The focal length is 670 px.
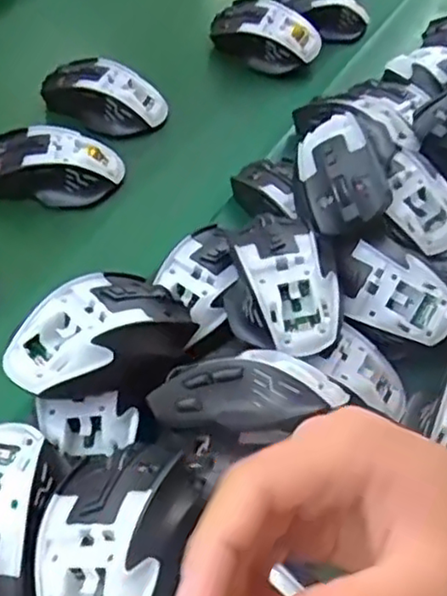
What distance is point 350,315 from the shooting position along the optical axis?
0.445m

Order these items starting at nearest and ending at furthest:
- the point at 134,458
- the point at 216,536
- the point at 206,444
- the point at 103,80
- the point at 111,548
1. the point at 216,536
2. the point at 111,548
3. the point at 134,458
4. the point at 206,444
5. the point at 103,80

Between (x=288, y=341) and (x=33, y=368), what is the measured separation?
149 millimetres

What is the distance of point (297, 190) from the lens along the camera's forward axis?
48.4 centimetres

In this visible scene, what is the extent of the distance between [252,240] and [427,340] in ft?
0.443

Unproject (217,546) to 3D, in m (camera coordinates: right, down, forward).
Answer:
(-0.002, 0.071, 0.189)

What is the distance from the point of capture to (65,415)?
0.389m

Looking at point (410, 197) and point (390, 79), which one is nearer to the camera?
point (410, 197)

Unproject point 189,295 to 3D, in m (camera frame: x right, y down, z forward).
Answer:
(-0.023, -0.001, 0.458)

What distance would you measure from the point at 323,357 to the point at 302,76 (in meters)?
0.394

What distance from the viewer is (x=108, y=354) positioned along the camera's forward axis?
374 millimetres

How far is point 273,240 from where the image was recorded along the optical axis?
425 mm

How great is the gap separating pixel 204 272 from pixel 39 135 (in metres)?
0.206

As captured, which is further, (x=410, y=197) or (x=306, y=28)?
(x=306, y=28)

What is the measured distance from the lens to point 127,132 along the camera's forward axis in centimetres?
62.3

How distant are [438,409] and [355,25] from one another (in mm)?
507

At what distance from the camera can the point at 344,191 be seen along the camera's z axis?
44.7cm

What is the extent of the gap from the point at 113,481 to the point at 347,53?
593 millimetres

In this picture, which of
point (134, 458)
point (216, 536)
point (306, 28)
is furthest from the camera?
point (306, 28)

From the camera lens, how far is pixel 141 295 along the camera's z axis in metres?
0.405

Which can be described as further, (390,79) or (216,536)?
(390,79)

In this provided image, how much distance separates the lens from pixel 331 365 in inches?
16.27

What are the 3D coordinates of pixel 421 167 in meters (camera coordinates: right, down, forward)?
(0.145, -0.095, 0.481)
